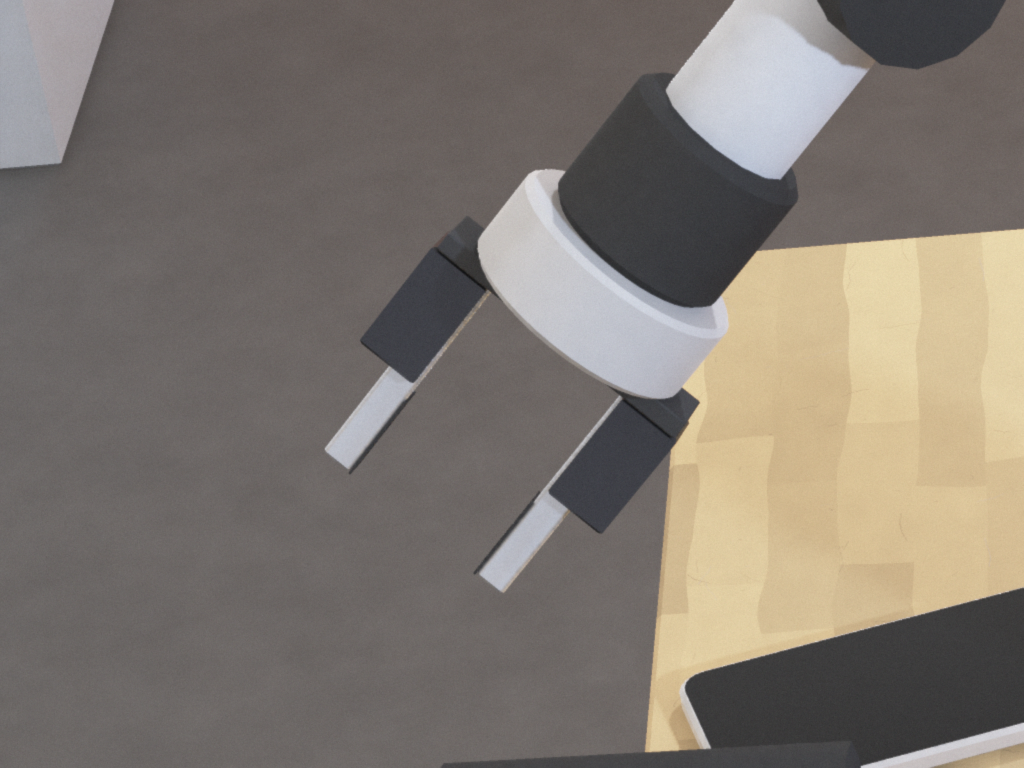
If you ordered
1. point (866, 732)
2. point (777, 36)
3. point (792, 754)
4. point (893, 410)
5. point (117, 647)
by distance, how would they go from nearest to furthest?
point (792, 754) → point (777, 36) → point (866, 732) → point (893, 410) → point (117, 647)

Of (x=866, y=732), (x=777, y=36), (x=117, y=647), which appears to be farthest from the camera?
(x=117, y=647)

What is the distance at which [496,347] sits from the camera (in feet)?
9.979

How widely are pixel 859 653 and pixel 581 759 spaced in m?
0.548

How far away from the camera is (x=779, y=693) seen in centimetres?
145.8

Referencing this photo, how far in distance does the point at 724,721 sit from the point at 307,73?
79.70 inches

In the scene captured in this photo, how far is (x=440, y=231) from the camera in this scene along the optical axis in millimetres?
3188

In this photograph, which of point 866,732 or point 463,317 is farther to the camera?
point 866,732

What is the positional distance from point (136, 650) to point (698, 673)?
4.466ft

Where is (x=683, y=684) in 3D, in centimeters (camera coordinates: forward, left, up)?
(147.2, -6.0, -10.5)

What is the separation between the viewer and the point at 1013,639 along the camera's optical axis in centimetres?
146.4

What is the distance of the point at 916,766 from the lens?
4.666 feet

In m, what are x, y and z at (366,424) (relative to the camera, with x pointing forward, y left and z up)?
(1.219, 0.042, -0.012)

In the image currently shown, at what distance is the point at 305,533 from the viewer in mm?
2881

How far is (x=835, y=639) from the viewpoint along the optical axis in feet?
4.853

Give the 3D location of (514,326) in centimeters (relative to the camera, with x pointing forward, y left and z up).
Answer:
(306.2, -0.2, 4.2)

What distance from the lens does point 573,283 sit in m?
1.163

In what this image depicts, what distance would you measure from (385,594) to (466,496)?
0.380 ft

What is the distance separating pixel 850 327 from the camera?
1659mm

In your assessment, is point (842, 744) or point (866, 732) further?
point (866, 732)

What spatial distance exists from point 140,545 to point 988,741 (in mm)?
1532

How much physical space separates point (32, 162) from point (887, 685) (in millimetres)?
1990

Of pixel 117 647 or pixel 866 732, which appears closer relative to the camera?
pixel 866 732
